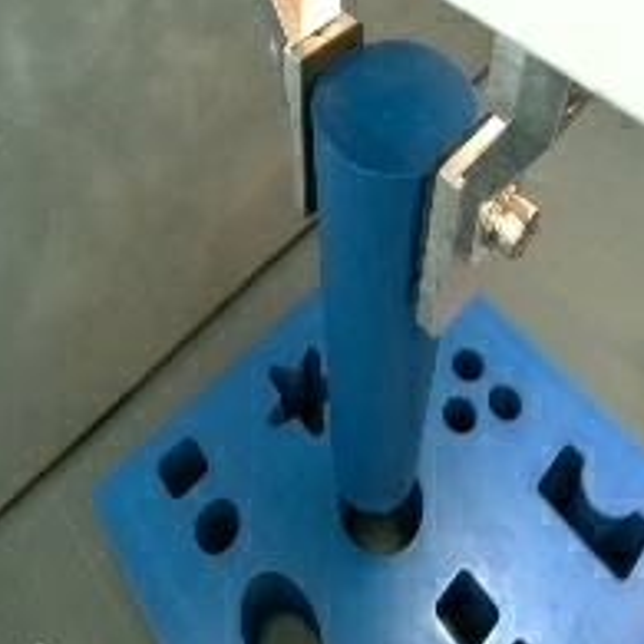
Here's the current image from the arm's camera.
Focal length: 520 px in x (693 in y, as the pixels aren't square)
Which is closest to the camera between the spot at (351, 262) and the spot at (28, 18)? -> The spot at (351, 262) is nearer the lens.
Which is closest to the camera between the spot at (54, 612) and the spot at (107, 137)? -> The spot at (54, 612) is nearer the lens.
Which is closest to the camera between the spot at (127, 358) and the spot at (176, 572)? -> The spot at (176, 572) is nearer the lens.
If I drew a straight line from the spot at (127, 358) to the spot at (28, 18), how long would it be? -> Looks like 17 cm.
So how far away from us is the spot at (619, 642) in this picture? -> 22 cm, roughly.
